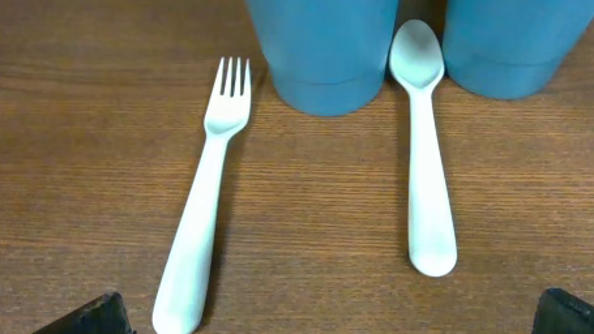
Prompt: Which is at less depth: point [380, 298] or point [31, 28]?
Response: point [380, 298]

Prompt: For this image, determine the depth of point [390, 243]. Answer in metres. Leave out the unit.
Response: 0.204

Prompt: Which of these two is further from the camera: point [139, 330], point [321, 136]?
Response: point [321, 136]

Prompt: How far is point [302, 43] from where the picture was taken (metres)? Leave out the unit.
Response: 0.203

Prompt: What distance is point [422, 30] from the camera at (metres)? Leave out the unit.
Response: 0.259

